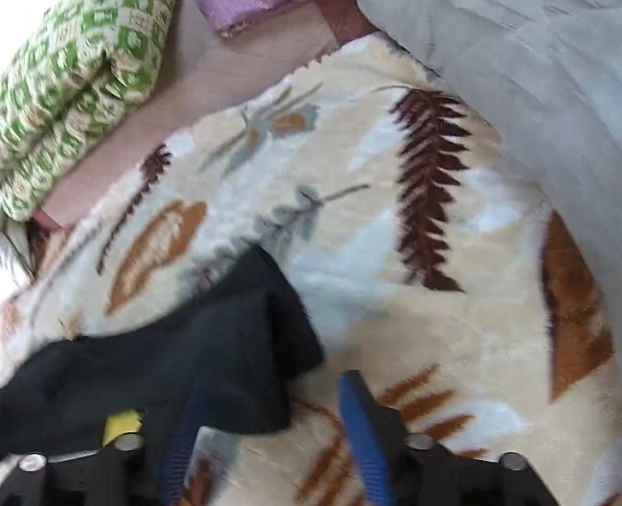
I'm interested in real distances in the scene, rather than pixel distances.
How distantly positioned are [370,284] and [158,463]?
0.164m

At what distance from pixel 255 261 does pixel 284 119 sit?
209 mm

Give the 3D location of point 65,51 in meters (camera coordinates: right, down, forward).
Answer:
(-0.268, -0.246, 0.262)

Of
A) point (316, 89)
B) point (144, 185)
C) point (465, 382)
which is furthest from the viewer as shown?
point (144, 185)

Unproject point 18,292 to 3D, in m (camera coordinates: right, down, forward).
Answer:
(-0.622, 0.067, 0.523)

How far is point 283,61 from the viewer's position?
419mm

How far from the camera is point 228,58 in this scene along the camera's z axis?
1.336ft

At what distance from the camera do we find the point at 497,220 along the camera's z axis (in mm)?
191

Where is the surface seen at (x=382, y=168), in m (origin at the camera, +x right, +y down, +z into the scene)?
(0.056, -0.065, 0.254)

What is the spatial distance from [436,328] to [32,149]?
23.32 inches

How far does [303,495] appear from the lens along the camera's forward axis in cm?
14.7

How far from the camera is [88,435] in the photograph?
0.748ft

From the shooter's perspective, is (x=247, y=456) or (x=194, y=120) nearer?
(x=247, y=456)

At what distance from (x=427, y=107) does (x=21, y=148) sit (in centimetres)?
52.3

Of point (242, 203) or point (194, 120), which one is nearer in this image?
point (242, 203)

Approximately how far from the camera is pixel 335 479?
14.7 cm

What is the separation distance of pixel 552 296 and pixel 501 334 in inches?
1.50

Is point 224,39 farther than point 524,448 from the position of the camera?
Yes

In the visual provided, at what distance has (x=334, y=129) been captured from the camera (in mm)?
307

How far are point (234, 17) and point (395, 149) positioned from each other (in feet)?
0.922

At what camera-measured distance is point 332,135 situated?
30.3 cm

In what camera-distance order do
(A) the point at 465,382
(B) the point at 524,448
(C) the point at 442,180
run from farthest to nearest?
(C) the point at 442,180, (A) the point at 465,382, (B) the point at 524,448

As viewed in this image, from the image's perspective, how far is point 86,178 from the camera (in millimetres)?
501
